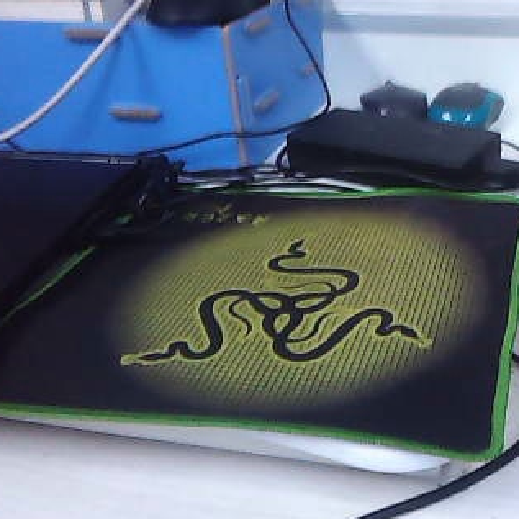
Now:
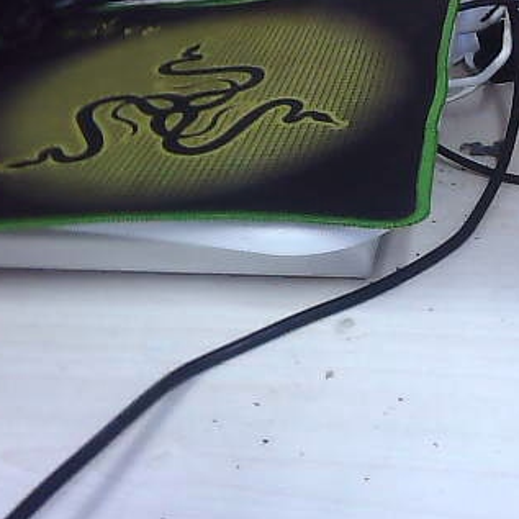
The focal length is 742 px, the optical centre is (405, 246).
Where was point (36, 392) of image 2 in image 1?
out of view
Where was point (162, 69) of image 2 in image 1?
[271, 264]
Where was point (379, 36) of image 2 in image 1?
[459, 251]
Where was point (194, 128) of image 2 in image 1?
[299, 332]
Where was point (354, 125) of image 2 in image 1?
[437, 345]
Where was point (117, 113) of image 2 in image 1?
[233, 309]
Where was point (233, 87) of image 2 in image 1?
[332, 291]
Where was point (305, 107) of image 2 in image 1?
[394, 320]
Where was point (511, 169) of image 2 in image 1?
out of view
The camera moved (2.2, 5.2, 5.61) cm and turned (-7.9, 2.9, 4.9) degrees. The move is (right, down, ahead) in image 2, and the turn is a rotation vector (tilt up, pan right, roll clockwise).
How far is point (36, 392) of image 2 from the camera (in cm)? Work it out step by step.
In image 1: out of view, so can't triangulate
Depth: about 30.8 cm
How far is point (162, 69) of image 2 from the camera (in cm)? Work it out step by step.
In image 1: (271, 264)
Lens distortion: small
Corrected for the turn = (271, 264) rotated by (7.9, -2.9, -4.9) degrees = (229, 174)
Disparity in y = 174 - 69 = 105 px
Pixels from centre = 174 - 246 = -72 px
Depth = (focal length * move down - pixels from centre * move ahead) / disparity = (742 * 5.2 - (-72) * 5.61) / 105 = (3858.4 - (-403.92)) / 105 = 4262.32 / 105 = 40.6 cm
